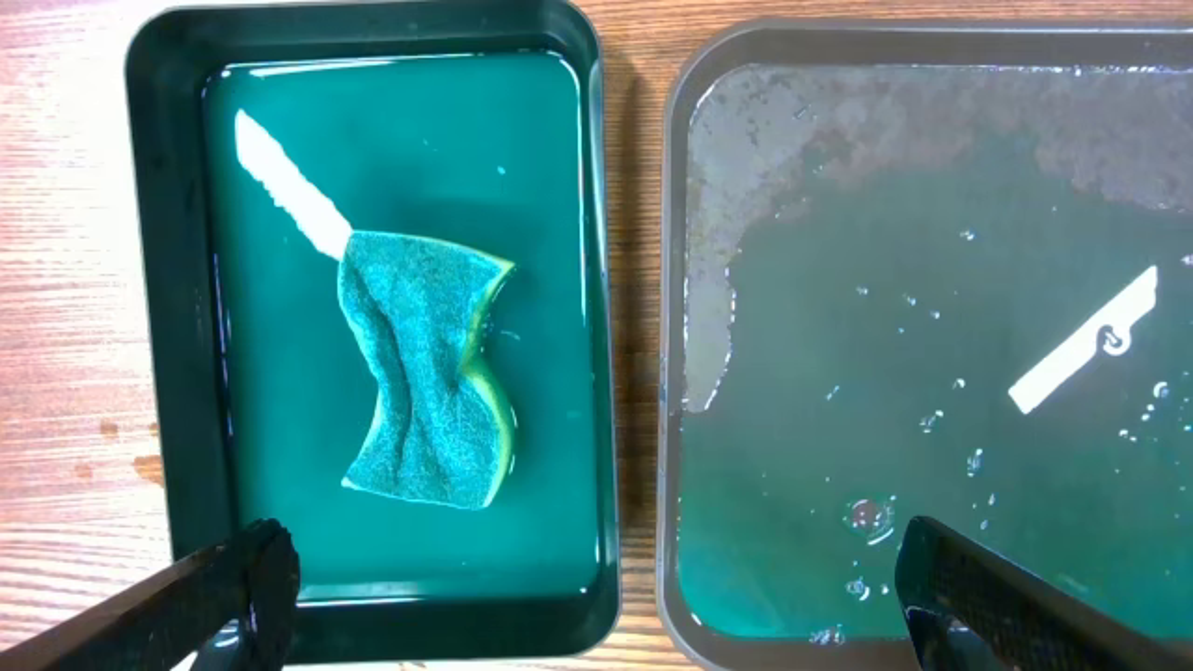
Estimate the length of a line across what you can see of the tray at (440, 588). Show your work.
Physical size ≈ 18.9 cm
Edge pixels: (151, 340), (608, 323)
Size in the image = √((608 - 151)² + (340 - 323)²) = 457 px
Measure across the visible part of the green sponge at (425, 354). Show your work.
Physical size ≈ 10.9 cm
Edge pixels: (424, 238), (427, 501)
Size in the image = √((427 - 424)² + (501 - 238)²) = 263 px
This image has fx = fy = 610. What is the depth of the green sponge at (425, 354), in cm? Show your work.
Depth = focal length · physical size / size in the image = 610 · 10.9 / 263 = 25.3 cm
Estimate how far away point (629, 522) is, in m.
0.290
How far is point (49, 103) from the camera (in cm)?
27.1
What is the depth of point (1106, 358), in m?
0.284
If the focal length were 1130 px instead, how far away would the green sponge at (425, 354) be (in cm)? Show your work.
Depth = focal length · physical size / size in the image = 1130 · 10.9 / 263 = 46.8 cm
